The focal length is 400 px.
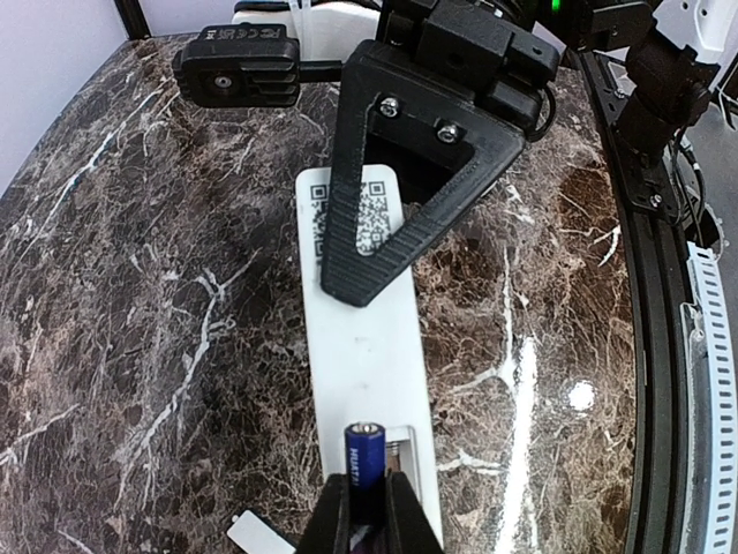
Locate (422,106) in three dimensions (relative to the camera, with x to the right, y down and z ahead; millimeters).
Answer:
(20, -55, 118)

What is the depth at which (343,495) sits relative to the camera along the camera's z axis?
79 mm

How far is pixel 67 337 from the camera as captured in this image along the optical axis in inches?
10.73

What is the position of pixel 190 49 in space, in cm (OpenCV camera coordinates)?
(-6.8, -9.2, 13.1)

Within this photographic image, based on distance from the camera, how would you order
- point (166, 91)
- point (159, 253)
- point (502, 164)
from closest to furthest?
point (502, 164), point (159, 253), point (166, 91)

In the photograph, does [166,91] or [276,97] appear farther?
[166,91]

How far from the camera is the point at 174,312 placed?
283 millimetres

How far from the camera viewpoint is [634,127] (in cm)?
32.1

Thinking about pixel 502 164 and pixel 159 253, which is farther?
pixel 159 253

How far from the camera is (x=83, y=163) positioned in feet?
1.20

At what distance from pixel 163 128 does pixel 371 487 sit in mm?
429

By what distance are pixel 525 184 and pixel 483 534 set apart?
0.29 m

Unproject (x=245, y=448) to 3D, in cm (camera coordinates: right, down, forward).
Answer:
(-7.5, 11.2, 23.8)

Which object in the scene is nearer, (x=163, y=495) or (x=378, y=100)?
(x=378, y=100)

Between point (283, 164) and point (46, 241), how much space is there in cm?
26.3

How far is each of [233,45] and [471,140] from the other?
9.9 centimetres

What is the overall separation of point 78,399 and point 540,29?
700mm

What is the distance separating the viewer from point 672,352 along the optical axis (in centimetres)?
25.6

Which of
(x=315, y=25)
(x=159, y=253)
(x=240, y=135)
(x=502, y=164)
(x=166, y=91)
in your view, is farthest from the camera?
(x=166, y=91)

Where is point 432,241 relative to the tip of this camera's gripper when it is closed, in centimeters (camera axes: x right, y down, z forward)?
(2.0, -6.5, 2.8)

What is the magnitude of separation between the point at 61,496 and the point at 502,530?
322 millimetres

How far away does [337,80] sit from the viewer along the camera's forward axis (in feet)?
0.50

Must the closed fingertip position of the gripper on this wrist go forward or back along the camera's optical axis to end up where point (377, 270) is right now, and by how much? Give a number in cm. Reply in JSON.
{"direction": "forward", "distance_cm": 2.6}

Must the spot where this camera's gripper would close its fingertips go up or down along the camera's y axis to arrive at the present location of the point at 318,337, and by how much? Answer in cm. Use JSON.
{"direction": "up", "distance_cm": 3.6}

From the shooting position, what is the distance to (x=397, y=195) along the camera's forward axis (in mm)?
131

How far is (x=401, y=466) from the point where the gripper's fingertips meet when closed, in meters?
0.03

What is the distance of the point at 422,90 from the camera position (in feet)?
0.39
